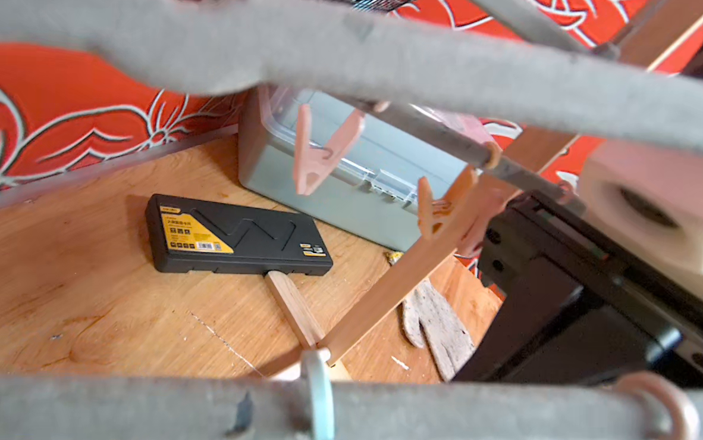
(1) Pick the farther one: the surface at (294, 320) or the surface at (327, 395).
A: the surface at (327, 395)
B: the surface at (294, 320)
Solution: B
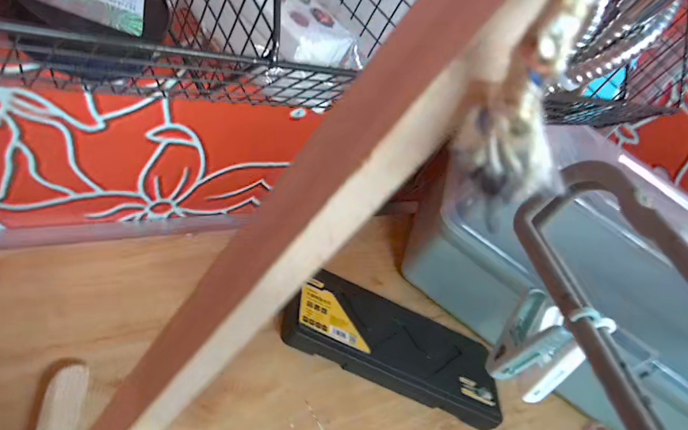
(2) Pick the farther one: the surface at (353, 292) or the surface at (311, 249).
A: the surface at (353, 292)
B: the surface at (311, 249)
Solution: A
